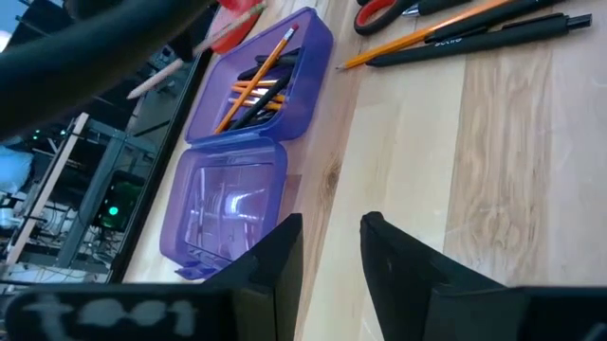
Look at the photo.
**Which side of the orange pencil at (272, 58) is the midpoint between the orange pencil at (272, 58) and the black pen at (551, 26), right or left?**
right

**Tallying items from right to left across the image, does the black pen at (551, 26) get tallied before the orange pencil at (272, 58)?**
yes

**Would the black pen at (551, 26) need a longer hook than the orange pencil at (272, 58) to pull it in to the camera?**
no

